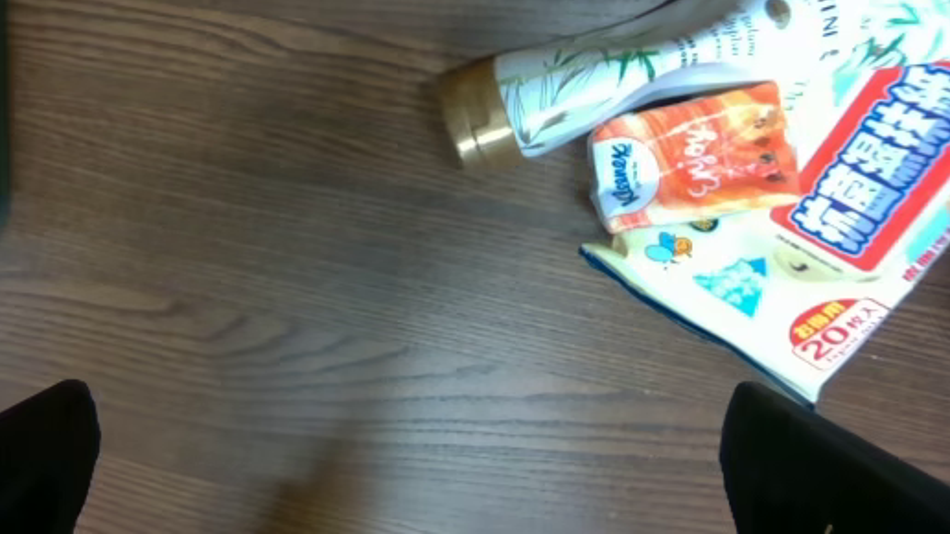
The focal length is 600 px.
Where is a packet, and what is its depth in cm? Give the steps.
Location: (695, 157)
Endpoints: (676, 103), (702, 216)
Span in pixels = sqrt((702 - 676)^2 + (216 - 103)^2) = 116 px
Real span: about 4.8 cm
Depth = focal length * real span / span in pixels = 600 * 4.8 / 116 = 24.8 cm
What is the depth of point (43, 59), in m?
0.31
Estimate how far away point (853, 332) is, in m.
0.25
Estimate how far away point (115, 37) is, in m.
0.30
